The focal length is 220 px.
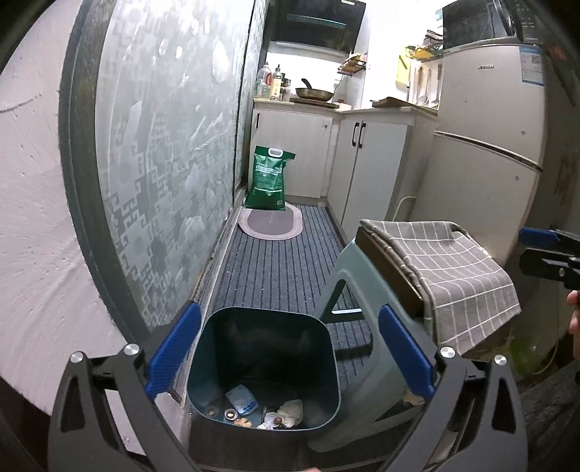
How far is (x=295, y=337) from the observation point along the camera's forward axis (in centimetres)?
42.2

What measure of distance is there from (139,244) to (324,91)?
1665 mm

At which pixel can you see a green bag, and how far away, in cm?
(270,178), 142.4 cm

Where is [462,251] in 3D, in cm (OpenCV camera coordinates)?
(34.9, 2.2, 34.4)

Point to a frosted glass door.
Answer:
(163, 163)

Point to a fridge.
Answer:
(485,152)

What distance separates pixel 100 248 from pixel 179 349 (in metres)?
0.205

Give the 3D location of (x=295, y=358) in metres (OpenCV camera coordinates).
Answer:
(0.017, 0.265, 0.453)

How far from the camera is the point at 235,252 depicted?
3.370 ft

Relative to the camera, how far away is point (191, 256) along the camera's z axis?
1.880 ft

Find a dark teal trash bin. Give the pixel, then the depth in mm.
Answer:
(264,326), 413 mm

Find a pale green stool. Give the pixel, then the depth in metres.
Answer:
(348, 268), 0.377 metres

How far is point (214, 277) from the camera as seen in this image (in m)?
0.779

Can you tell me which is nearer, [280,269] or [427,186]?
[427,186]

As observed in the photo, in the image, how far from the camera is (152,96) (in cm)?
24.5

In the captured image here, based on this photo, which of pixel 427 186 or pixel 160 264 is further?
pixel 427 186

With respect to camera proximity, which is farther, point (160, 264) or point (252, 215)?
point (252, 215)

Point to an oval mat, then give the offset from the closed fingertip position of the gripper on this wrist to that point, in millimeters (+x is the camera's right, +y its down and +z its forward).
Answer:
(272,223), offset (-93, -138, 1204)

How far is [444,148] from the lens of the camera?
0.490 meters

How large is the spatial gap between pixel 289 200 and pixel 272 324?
1313 mm

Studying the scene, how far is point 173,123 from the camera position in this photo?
345mm

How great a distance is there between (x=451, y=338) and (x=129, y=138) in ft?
1.555

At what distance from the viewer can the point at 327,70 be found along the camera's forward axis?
4.905 ft
